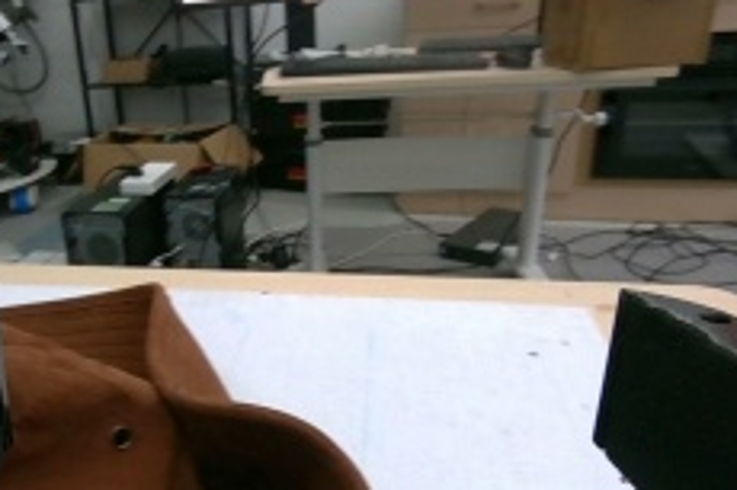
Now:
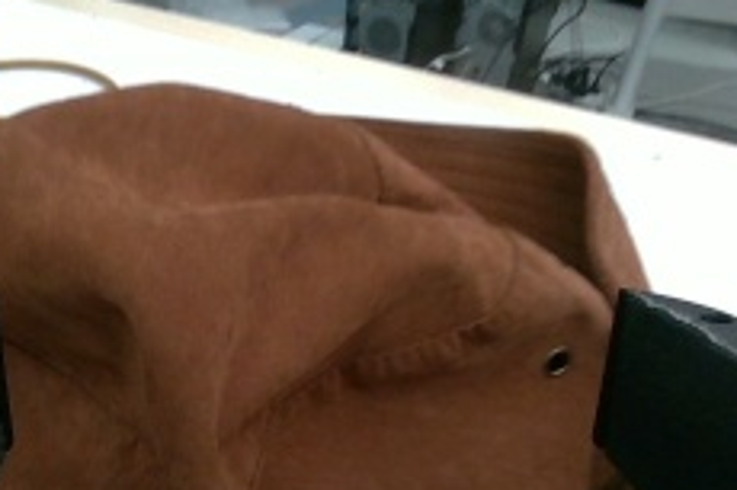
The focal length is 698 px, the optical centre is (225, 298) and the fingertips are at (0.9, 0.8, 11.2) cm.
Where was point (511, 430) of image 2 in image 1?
out of view
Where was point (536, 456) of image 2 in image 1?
out of view
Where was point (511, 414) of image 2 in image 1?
[93, 486]
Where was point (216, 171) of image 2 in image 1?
out of view
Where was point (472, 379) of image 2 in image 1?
[54, 466]
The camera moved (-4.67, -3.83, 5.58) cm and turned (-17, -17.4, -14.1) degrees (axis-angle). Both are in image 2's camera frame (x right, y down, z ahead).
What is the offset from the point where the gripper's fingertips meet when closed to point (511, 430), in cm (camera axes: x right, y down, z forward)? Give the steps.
Match in image 1: out of view, so can't triangulate
Depth by eye ~ 16.3 cm
Right of the camera = (x - centre x) * depth / focal length = (511 - 225) * 16.3 / 698 = 6.7 cm
Down from the camera = (y - centre y) * depth / focal length = (430 - 298) * 16.3 / 698 = 3.1 cm
Offset = (right, down, depth) - fingertips = (6.7, 3.1, 16.3) - (0.9, 0.8, 11.2) = (5.8, 2.3, 5.1) cm
Between the fingers? no
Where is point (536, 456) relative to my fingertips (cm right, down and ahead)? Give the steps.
Match in image 1: out of view, so can't triangulate
Depth by eye ~ 16.4 cm
Right of the camera = (x - centre x) * depth / focal length = (536 - 225) * 16.4 / 698 = 7.3 cm
Down from the camera = (y - centre y) * depth / focal length = (456 - 298) * 16.4 / 698 = 3.7 cm
Offset = (right, down, depth) - fingertips = (7.3, 3.7, 16.4) - (0.9, 0.8, 11.2) = (6.4, 2.9, 5.2) cm
Between the fingers? no
